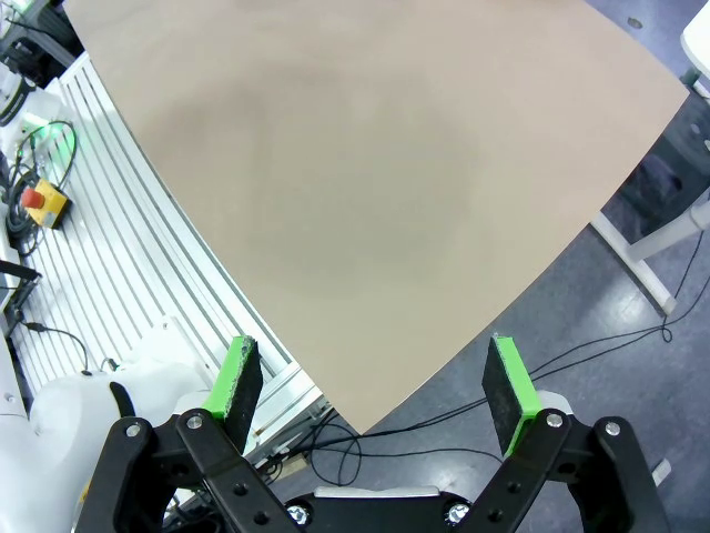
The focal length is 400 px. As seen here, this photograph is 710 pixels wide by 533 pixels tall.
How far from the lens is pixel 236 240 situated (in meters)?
0.422

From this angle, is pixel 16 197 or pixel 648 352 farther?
pixel 648 352

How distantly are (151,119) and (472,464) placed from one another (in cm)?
125.0

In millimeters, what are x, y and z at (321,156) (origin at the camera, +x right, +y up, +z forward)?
(-39, 130, 422)

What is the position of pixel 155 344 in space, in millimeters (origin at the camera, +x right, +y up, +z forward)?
(-312, -107, 564)

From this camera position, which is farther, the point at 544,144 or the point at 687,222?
the point at 687,222

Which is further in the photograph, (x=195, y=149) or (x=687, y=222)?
(x=687, y=222)

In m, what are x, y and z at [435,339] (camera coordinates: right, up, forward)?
(0.074, -0.059, 0.370)

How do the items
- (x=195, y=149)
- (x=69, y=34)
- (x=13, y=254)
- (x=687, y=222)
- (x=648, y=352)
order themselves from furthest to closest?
(x=69, y=34) > (x=648, y=352) > (x=687, y=222) > (x=13, y=254) > (x=195, y=149)

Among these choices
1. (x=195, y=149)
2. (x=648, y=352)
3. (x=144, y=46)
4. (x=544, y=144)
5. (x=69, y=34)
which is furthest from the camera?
(x=69, y=34)

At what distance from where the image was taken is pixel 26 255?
2.230 ft

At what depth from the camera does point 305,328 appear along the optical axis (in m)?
0.393

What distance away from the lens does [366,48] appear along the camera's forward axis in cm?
44.0

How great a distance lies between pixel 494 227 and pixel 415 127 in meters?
0.137

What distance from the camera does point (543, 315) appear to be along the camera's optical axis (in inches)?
46.66

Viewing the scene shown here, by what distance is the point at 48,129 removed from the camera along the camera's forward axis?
28.00 inches

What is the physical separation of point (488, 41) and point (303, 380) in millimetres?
507

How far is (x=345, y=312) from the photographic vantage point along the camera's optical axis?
1.274 feet

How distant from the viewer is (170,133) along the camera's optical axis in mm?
469

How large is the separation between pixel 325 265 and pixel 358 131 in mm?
153

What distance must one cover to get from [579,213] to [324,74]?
0.331 metres

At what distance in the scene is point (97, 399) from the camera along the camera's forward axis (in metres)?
0.346

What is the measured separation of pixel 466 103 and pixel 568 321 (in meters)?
1.005
